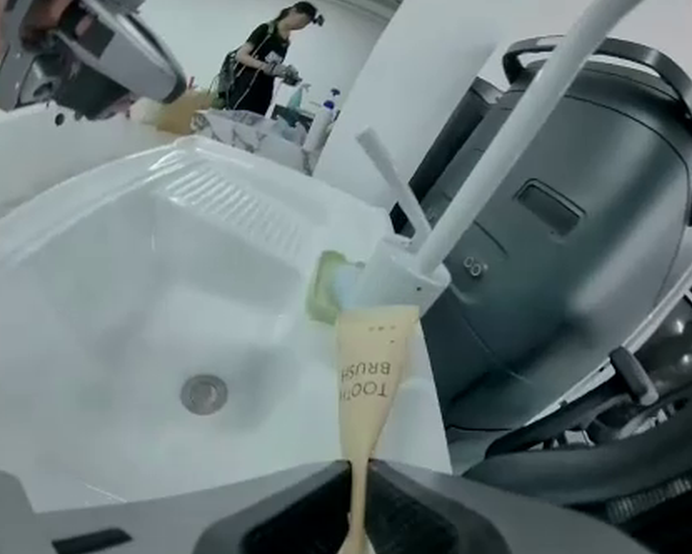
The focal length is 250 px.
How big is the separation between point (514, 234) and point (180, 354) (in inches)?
21.53

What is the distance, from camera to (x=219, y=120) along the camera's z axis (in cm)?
76.0

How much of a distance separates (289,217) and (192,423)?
14.81 inches

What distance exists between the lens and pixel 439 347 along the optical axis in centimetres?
46.4

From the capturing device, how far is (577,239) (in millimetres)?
293

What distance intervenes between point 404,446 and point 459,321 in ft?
1.113

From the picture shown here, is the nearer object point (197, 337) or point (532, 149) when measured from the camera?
point (197, 337)

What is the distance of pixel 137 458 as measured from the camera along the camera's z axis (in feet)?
0.630

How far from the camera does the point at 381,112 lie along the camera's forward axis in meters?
0.631

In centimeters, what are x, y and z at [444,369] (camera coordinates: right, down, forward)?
(19.4, 17.6, 44.6)

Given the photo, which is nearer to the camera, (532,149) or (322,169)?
(532,149)

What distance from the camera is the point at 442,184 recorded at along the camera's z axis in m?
0.641

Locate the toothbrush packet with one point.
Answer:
(371, 392)

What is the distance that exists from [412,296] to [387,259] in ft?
0.093

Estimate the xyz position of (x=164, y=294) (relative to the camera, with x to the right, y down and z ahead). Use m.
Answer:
(-0.279, 0.015, 0.344)

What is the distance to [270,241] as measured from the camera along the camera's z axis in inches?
16.33

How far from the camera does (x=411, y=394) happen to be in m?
0.187

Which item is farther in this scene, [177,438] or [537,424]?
[537,424]
